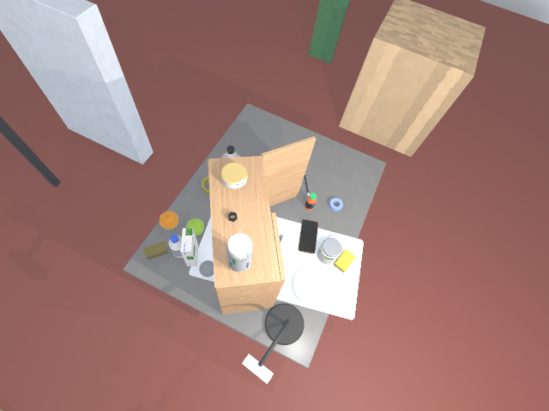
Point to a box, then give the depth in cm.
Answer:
(189, 247), 117.5 cm

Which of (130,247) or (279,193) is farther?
(130,247)

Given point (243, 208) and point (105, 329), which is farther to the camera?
point (105, 329)

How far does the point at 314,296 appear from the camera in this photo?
1.311 metres

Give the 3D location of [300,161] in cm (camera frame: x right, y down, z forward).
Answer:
(10.3, -17.3, 125.5)

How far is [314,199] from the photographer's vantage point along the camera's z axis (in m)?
1.430

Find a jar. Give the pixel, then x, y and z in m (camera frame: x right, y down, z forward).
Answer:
(239, 252), at (-0.085, 0.115, 0.788)

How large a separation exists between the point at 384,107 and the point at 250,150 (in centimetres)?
128.0

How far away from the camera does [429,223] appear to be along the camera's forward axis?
2.361 m

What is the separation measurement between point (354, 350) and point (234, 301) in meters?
1.164

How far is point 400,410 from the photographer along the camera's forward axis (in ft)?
5.824

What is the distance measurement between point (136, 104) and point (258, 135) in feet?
4.878

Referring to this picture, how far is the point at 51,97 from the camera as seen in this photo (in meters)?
2.138

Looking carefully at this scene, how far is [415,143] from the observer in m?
2.512

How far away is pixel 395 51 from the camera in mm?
2020

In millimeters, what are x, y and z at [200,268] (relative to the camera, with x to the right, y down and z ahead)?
(-295, 250, 1271)

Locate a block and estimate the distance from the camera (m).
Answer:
[156,250], 1.309 m

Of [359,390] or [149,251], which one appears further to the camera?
[359,390]

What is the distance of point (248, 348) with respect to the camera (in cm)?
184.8

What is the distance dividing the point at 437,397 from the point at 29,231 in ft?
8.770
